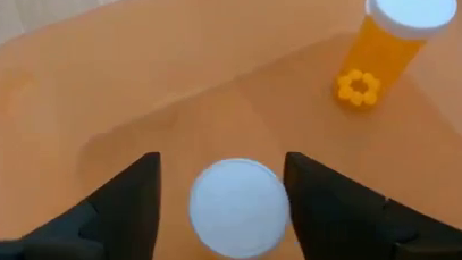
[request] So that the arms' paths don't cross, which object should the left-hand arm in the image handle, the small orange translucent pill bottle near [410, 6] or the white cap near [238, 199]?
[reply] the white cap
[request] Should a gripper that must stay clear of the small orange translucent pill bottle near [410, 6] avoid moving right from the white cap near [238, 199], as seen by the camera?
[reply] yes
